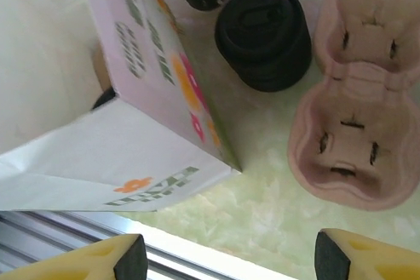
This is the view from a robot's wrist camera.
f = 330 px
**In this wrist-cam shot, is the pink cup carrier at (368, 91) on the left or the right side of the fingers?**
right

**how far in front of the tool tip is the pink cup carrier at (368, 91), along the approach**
0.199 meters

